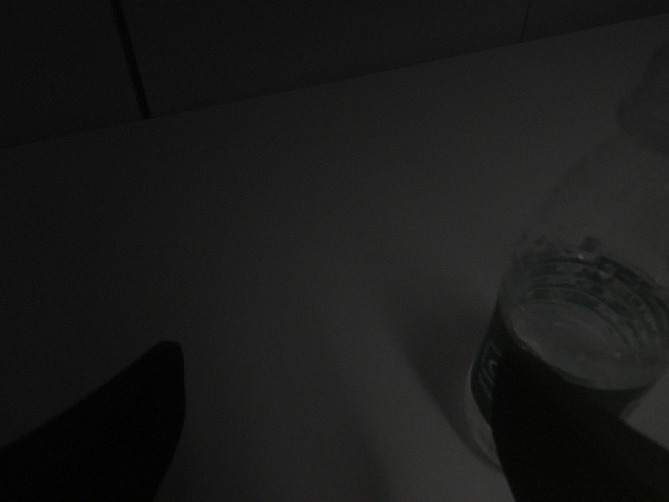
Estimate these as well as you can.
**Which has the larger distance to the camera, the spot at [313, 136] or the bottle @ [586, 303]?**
That would be the spot at [313, 136].

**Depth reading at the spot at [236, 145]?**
I'd estimate 40.8 centimeters.

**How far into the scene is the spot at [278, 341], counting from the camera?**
It's roughly 26.9 centimeters from the lens.

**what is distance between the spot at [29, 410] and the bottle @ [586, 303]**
Roughly 24.0 centimeters in a straight line.

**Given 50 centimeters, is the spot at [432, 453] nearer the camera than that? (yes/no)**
yes

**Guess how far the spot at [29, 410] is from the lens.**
Looks like 24.0 centimeters.

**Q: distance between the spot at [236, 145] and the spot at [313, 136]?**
Around 6.2 centimeters.

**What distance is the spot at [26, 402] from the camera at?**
Its depth is about 24.4 centimeters.

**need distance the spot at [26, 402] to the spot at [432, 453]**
It's about 18.9 centimeters.

